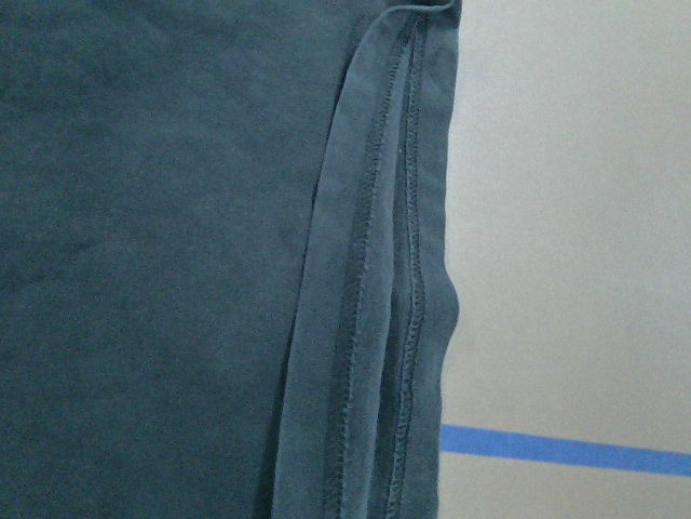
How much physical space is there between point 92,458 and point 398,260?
0.407 feet

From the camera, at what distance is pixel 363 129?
21.3 cm

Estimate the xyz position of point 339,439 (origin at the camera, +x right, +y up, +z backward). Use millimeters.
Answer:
(-3, -63, -173)

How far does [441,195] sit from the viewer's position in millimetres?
220

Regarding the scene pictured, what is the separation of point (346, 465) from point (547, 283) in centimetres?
12.3

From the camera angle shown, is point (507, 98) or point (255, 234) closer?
point (255, 234)

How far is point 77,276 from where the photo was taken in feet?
0.516

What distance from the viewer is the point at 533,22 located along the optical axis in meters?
0.272

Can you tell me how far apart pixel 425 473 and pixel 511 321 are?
74 millimetres

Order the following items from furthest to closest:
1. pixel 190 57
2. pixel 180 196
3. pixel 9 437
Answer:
1. pixel 190 57
2. pixel 180 196
3. pixel 9 437

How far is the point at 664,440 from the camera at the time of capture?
0.226 m

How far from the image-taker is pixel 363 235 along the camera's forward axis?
7.73 inches

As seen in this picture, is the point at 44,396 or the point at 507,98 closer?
the point at 44,396

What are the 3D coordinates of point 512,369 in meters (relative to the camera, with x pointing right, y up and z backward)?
(0.069, -0.046, -0.209)

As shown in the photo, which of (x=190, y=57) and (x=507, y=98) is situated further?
(x=507, y=98)

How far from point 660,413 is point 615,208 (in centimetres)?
10.1

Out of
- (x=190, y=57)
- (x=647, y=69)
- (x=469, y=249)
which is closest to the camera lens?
(x=190, y=57)

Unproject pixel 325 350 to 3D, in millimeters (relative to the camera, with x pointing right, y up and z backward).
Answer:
(-8, -33, -179)

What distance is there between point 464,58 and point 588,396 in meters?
0.169

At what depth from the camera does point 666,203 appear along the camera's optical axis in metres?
0.269

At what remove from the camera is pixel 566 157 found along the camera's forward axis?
25.3 centimetres

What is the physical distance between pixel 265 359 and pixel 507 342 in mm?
104

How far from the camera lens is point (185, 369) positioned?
6.34 inches
